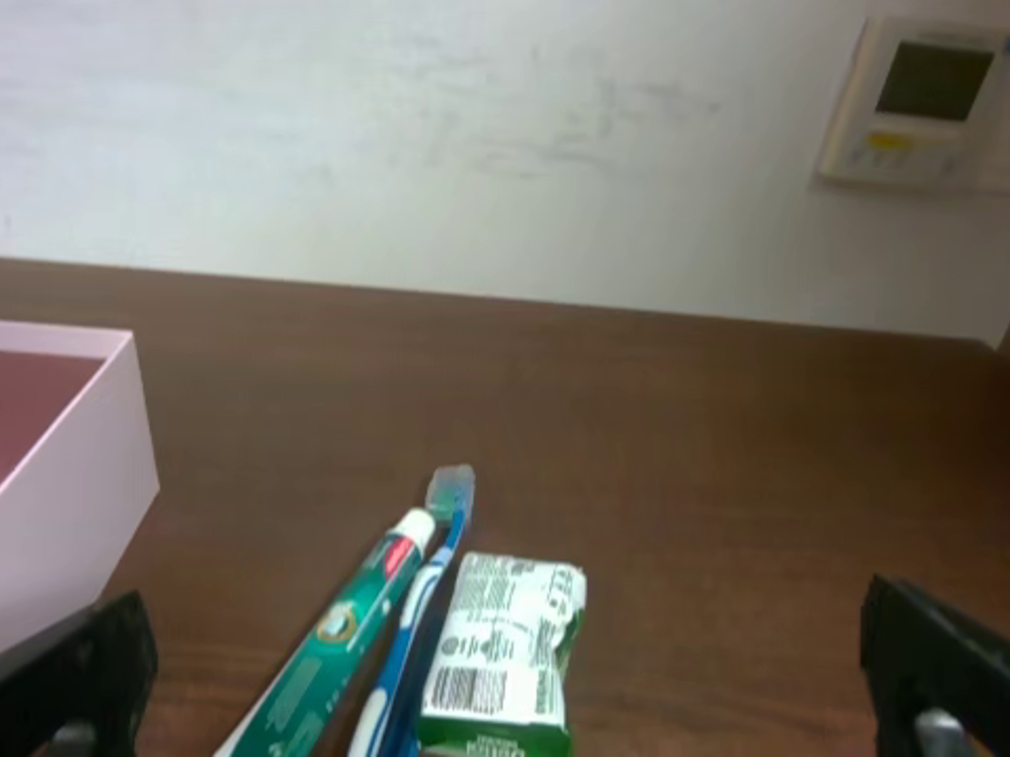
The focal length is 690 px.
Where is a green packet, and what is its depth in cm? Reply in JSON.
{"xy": [493, 703], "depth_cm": 23.5}
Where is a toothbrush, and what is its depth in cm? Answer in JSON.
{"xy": [451, 490], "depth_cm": 36.3}
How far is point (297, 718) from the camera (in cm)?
24.4
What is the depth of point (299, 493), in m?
0.370
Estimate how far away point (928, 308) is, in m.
0.653
